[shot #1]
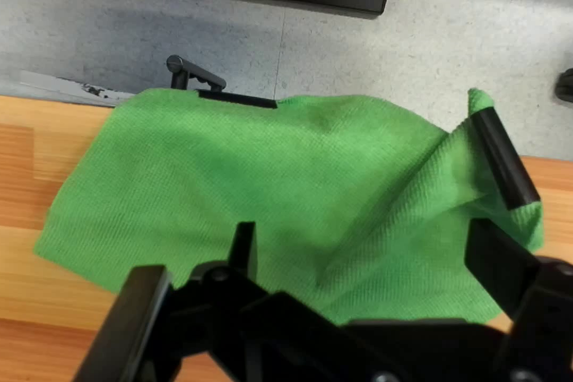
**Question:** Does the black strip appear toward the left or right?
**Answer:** right

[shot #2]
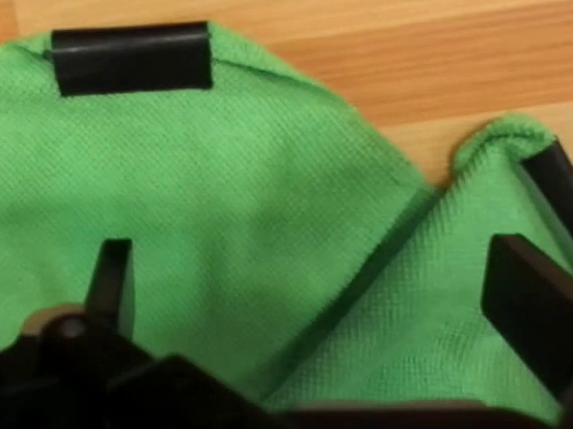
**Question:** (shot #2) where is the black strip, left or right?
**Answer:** left

